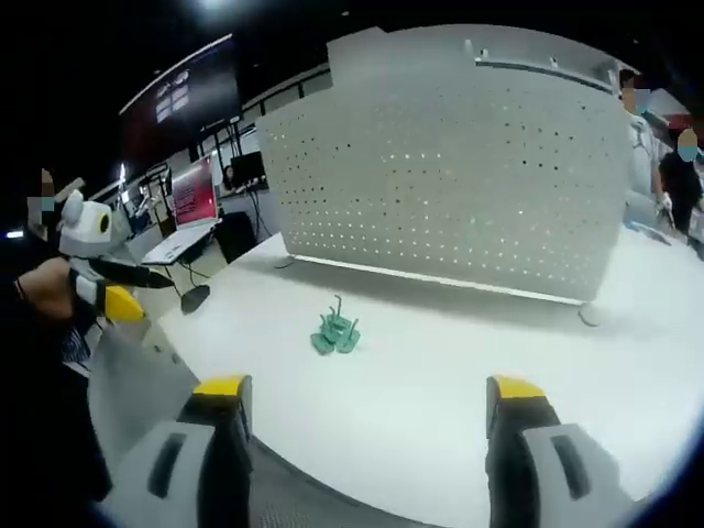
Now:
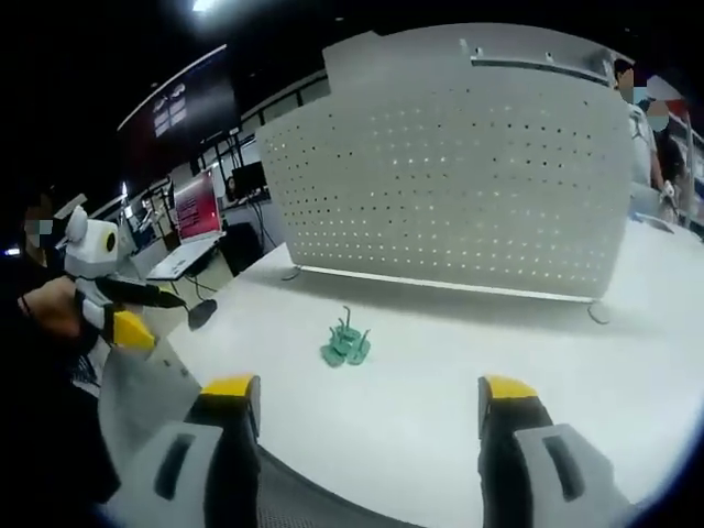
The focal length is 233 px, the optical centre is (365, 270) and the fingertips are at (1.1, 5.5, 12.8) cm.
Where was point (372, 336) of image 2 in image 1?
[361, 325]
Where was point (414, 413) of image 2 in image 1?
[402, 402]
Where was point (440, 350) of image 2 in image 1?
[430, 342]
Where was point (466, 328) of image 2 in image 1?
[458, 323]
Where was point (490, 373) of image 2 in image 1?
[497, 373]
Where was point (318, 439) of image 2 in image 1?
[307, 426]
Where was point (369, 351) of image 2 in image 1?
[358, 340]
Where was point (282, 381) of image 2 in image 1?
[272, 367]
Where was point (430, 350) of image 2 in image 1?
[420, 342]
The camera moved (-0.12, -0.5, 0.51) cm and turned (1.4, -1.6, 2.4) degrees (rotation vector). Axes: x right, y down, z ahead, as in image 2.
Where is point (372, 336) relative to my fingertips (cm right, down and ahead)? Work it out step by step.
Match in image 1: (361, 325)
Lens distortion: small
With the camera's turn undone = (361, 325) rotated by (-1.4, 1.6, -2.4) degrees = (370, 331)
Parallax in y = 331 - 336 = -5 px, too small to triangulate
Estimated depth ~ 35.4 cm
Right of the camera ~ 1.1 cm
Down from the camera ~ 10.3 cm
From the fingertips = (right, down, depth) - fingertips = (1.1, 10.3, 35.4) - (1.1, 5.5, 12.8) = (0.0, 4.8, 22.6) cm
Between the fingers? no
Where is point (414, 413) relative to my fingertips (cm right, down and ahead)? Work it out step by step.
Match in image 1: (402, 402)
Lens distortion: too large to triangulate
Estimated depth ~ 22.9 cm
Right of the camera ~ 5.6 cm
Down from the camera ~ 16.5 cm
From the fingertips = (right, down, depth) - fingertips = (5.6, 16.5, 22.9) - (1.1, 5.5, 12.8) = (4.5, 11.0, 10.1) cm
Between the fingers? no
